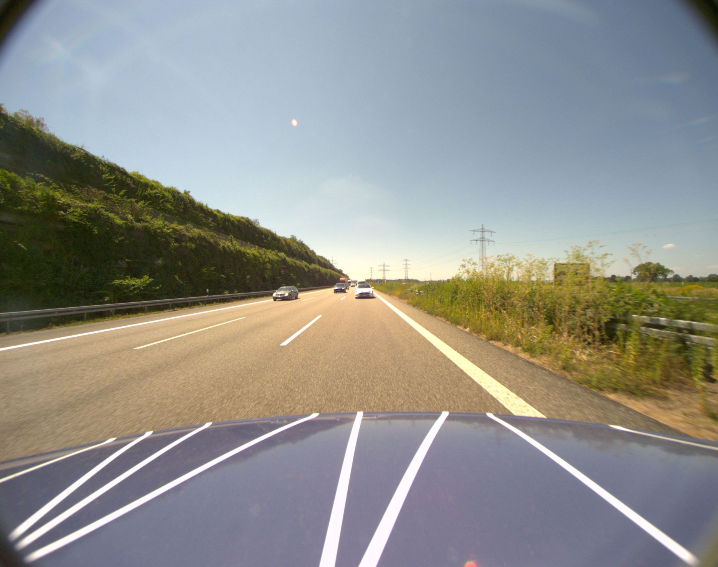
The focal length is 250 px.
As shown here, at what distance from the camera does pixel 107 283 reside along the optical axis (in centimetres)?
1584

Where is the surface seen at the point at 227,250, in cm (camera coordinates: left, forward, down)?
(1665, 3166, -454)

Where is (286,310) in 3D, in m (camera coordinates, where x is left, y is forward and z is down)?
(4.78, 16.23, 1.56)

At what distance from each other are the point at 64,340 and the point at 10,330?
540cm

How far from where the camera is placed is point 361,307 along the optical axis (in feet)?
54.9

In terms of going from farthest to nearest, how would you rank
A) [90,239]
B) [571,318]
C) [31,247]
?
1. [90,239]
2. [31,247]
3. [571,318]

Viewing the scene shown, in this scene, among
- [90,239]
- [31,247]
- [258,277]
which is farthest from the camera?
[258,277]

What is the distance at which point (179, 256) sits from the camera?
901 inches

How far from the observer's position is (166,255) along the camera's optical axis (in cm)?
2157

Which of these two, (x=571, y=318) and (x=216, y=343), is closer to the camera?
(x=571, y=318)

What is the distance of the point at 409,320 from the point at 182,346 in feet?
26.1

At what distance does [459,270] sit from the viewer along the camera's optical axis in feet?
30.6

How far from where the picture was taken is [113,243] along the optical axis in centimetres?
1675

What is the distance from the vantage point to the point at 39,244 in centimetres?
1306

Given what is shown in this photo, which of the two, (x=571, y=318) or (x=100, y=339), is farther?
(x=100, y=339)

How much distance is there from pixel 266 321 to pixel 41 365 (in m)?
6.65

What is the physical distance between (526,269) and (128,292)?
2196 cm

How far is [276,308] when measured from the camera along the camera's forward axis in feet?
58.5

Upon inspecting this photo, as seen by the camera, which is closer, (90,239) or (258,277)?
(90,239)

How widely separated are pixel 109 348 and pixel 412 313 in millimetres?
11449

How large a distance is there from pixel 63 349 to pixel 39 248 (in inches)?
402

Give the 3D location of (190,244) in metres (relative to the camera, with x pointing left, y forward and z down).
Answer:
(16.47, 24.41, -4.01)

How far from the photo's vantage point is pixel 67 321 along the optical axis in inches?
509
